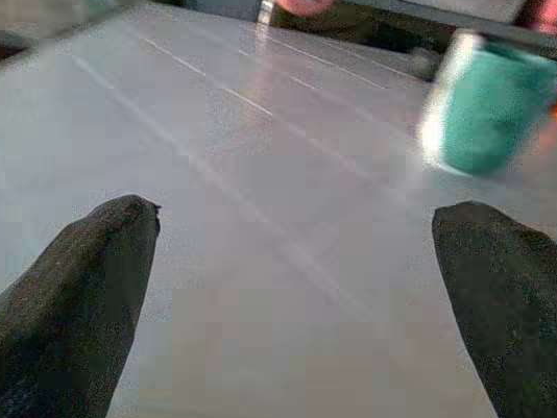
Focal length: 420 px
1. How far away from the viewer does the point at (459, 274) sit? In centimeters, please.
9.0cm
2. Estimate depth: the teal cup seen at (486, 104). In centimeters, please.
28.9cm
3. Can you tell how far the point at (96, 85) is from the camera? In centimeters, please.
34.5cm
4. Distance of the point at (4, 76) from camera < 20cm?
no
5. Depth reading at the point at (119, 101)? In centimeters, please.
32.7cm
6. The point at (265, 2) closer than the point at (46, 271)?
no
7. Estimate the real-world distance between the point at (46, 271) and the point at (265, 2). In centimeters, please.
73.0cm
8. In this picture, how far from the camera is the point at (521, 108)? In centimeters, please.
28.3cm
